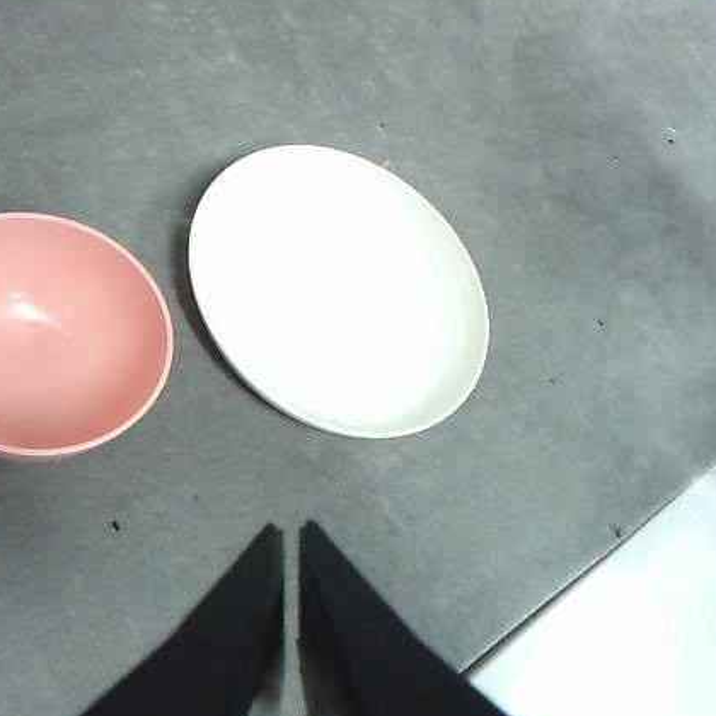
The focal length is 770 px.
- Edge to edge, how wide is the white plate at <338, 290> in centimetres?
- About 20.0 cm.
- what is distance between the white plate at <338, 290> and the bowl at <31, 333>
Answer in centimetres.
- About 18.9 cm.
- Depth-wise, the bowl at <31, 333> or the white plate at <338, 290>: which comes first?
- The bowl.
